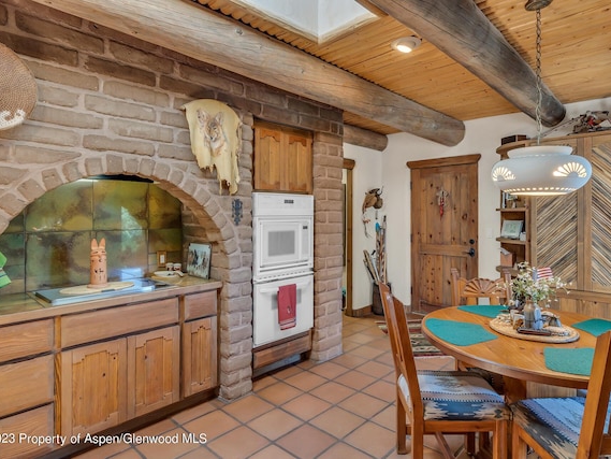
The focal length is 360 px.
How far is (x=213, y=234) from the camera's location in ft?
8.91

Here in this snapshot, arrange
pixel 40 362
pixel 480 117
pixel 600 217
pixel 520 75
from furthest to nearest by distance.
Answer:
1. pixel 480 117
2. pixel 600 217
3. pixel 520 75
4. pixel 40 362

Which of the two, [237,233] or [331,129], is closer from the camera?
[237,233]

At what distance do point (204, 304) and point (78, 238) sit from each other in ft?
3.32

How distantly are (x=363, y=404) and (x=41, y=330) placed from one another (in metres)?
2.11

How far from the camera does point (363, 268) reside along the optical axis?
5.06 meters

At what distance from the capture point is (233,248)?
108 inches

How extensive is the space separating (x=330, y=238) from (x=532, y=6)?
225cm

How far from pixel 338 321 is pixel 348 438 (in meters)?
1.41

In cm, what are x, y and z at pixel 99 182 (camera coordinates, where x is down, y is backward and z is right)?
(-35, -274, -154)

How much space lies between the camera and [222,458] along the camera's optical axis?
2088mm

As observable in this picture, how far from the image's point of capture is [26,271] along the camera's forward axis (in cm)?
240

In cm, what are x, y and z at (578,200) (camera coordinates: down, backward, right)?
(-27, -327, 258)

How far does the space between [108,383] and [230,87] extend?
6.97ft

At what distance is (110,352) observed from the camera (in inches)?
87.4

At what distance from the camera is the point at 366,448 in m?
2.14

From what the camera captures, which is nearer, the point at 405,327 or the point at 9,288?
the point at 405,327

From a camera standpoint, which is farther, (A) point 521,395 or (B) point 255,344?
(B) point 255,344

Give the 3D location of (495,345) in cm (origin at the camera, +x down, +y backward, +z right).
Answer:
(57, -171, 93)

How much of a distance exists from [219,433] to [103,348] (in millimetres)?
900

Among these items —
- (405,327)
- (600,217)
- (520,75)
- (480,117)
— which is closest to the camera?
(405,327)

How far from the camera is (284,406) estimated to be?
2.65 m

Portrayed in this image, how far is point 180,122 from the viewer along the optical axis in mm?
2425
